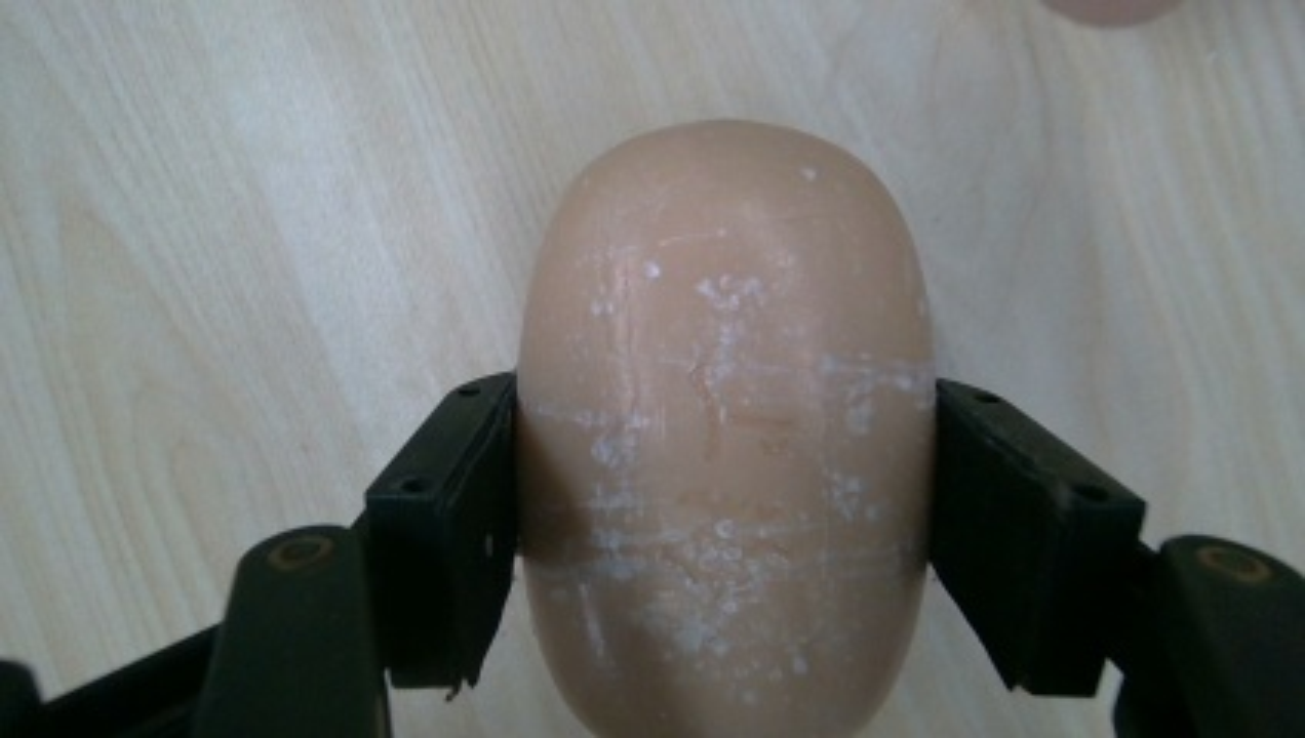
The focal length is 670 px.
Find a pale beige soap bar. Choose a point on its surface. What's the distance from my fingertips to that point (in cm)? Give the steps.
Where the fingertips would meet: at (704, 407), depth ≈ 11.2 cm
Pale beige soap bar: at (727, 428), depth ≈ 7.0 cm
Forward = object depth − fingertip depth = 7.0 − 11.2 = -4.2 cm
Right of the fingertips ≈ -0.1 cm
Down from the fingertips ≈ 0.0 cm
Straight-line distance = √(forward² + right² + down²) = √((-4.2)² + (-0.1)² + 0.0²) = 4.2 cm
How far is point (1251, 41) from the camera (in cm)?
13.2
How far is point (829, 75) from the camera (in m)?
0.133
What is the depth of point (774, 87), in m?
0.133
